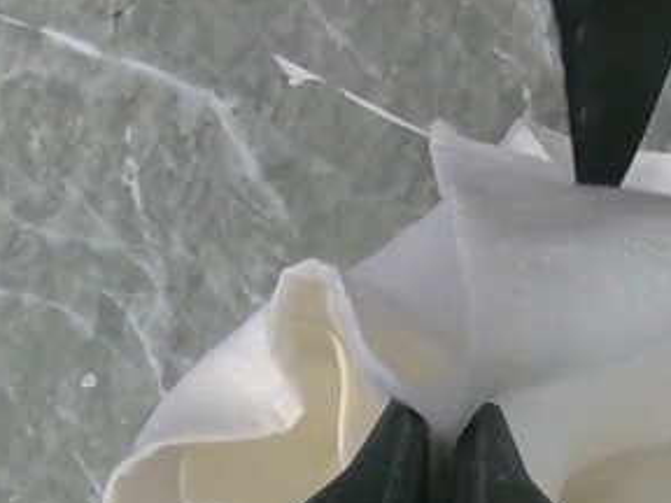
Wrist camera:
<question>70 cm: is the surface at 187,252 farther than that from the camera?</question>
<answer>No</answer>
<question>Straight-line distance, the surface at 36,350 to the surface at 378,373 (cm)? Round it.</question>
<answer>About 34 cm</answer>
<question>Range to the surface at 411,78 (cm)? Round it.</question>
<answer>About 45 cm</answer>
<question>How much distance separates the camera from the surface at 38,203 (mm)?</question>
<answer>About 467 mm</answer>
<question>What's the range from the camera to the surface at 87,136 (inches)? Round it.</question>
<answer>About 18 in</answer>
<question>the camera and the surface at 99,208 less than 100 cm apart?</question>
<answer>Yes</answer>
